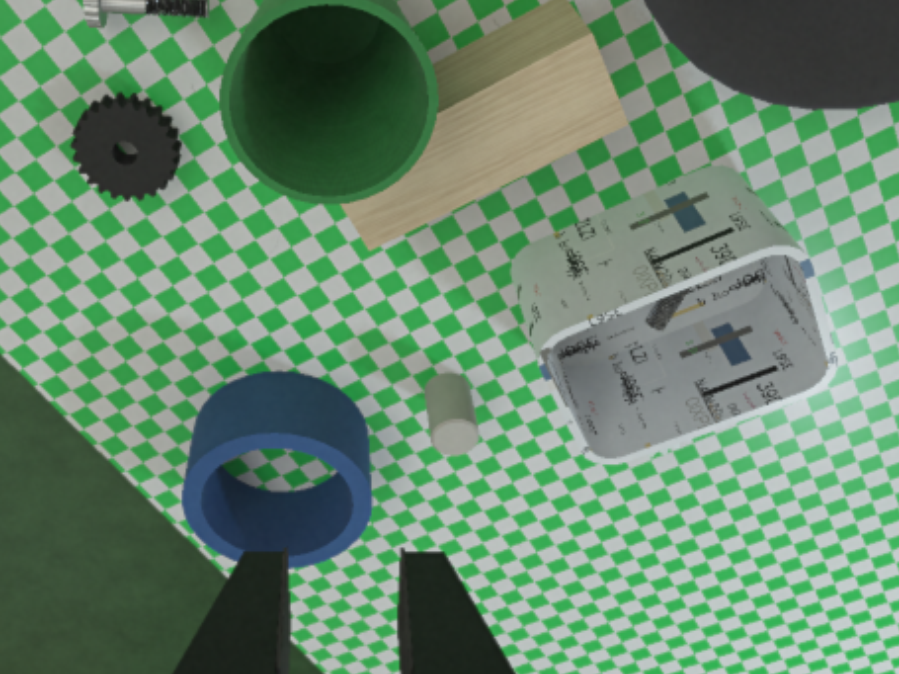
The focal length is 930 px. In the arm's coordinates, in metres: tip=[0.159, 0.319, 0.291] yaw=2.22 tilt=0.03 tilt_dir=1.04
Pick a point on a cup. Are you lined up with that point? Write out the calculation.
Cup: pixel (328, 93)
Going straight down, the gripper lands at: (334, 18)
Offset right in the picture ≈ -0.002 m
Offset up in the picture ≈ -0.021 m
Picture right, in the arm's axes = (cos(yaw), sin(yaw)) = (cos(2.22), sin(2.22)) = (-0.605, 0.797)
Picture up, in the arm's axes = (-sin(yaw), cos(yaw)) = (-0.797, -0.605)
Move = offset right · picture right + offset up · picture up = -0.002 · (-0.605, 0.797) + (-0.021) · (-0.797, -0.605) = (0.018, 0.011) m
New position = tip + move = (0.159, 0.319) + (0.018, 0.011) = (0.177, 0.330) m
Distance to move = √(0.018² + 0.011²) = 0.021 m
Lined up (within 0.02 m)? 0.021 ≥ 0.02, so no
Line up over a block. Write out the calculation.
Block: pixel (500, 119)
Going straight down, the gripper lands at: (334, 18)
Offset right in the picture ≈ 0.060 m
Offset up in the picture ≈ -0.025 m
Picture right, in the arm's axes = (cos(yaw), sin(yaw)) = (cos(2.22), sin(2.22)) = (-0.605, 0.797)
Picture up, in the arm's axes = (-sin(yaw), cos(yaw)) = (-0.797, -0.605)
Move = offset right · picture right + offset up · picture up = 0.060 · (-0.605, 0.797) + (-0.025) · (-0.797, -0.605) = (-0.016, 0.063) m
New position = tip + move = (0.159, 0.319) + (-0.016, 0.063) = (0.143, 0.382) m
Distance to move = √((-0.016)² + 0.063²) = 0.065 m
Already lined up (within 0.02 m)? 0.065 ≥ 0.02, so no
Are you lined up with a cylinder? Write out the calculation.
Cylinder: pixel (451, 414)
Going straight down, the gripper lands at: (334, 18)
Offset right in the picture ≈ 0.055 m
Offset up in the picture ≈ -0.180 m
Picture right, in the arm's axes = (cos(yaw), sin(yaw)) = (cos(2.22), sin(2.22)) = (-0.605, 0.797)
Picture up, in the arm's axes = (-sin(yaw), cos(yaw)) = (-0.797, -0.605)
Move = offset right · picture right + offset up · picture up = 0.055 · (-0.605, 0.797) + (-0.180) · (-0.797, -0.605) = (0.110, 0.153) m
New position = tip + move = (0.159, 0.319) + (0.110, 0.153) = (0.269, 0.472) m
Distance to move = √(0.110² + 0.153²) = 0.188 m
Lined up (within 0.02 m)? 0.188 ≥ 0.02, so no
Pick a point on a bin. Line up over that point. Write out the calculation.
Bin: pixel (706, 340)
Going straight down, the gripper lands at: (334, 18)
Offset right in the picture ≈ 0.175 m
Offset up in the picture ≈ -0.149 m
Picture right, in the arm's axes = (cos(yaw), sin(yaw)) = (cos(2.22), sin(2.22)) = (-0.605, 0.797)
Picture up, in the arm's axes = (-sin(yaw), cos(yaw)) = (-0.797, -0.605)
Move = offset right · picture right + offset up · picture up = 0.175 · (-0.605, 0.797) + (-0.149) · (-0.797, -0.605) = (0.013, 0.230) m
New position = tip + move = (0.159, 0.319) + (0.013, 0.230) = (0.172, 0.549) m
Distance to move = √(0.013² + 0.230²) = 0.230 m
Already lined up (within 0.02 m)? 0.230 ≥ 0.02, so no
